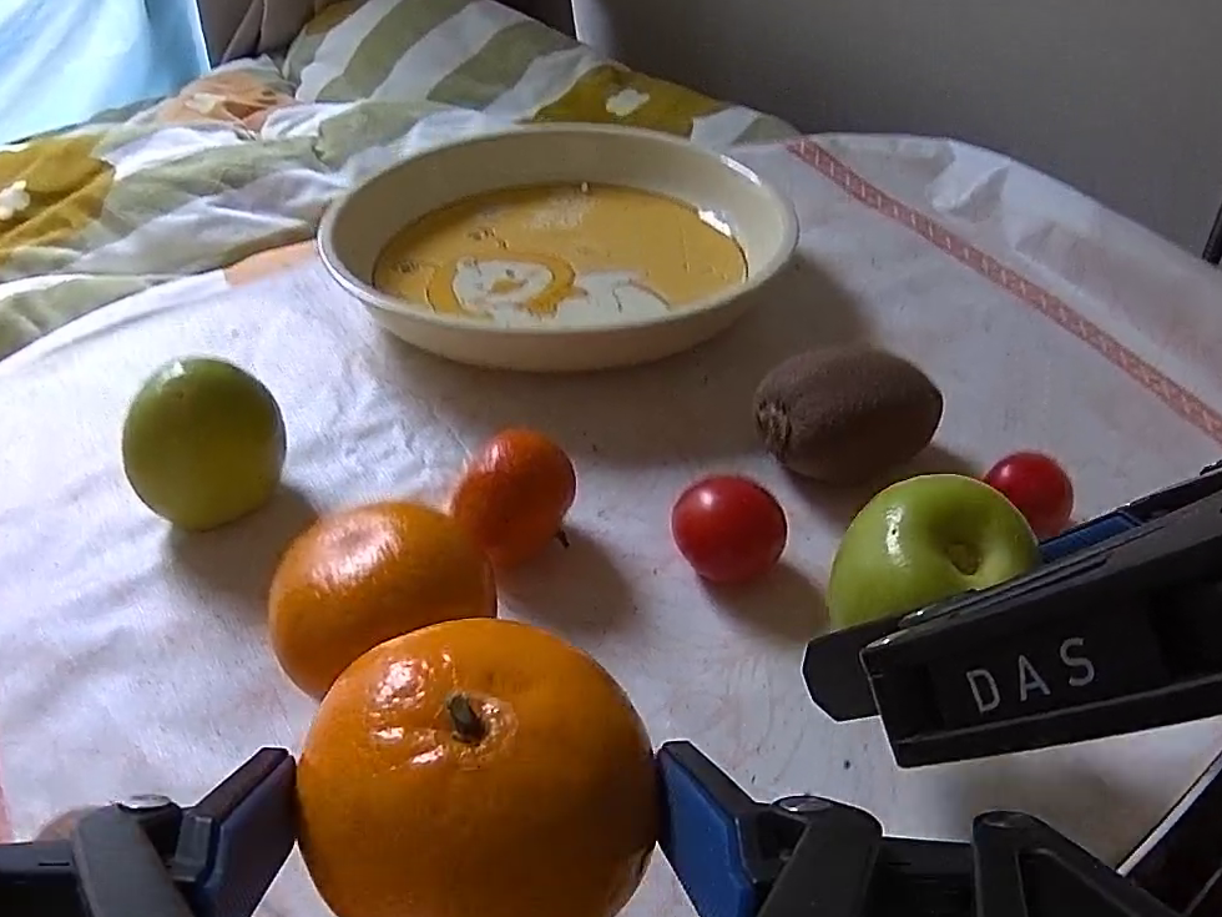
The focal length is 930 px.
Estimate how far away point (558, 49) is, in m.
1.045
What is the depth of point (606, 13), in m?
1.326
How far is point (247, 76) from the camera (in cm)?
116.1
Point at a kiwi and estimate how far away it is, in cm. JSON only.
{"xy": [841, 417], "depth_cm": 27.0}
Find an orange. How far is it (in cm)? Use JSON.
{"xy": [474, 771], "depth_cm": 12.5}
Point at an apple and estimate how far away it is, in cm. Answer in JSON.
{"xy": [938, 535], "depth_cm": 17.6}
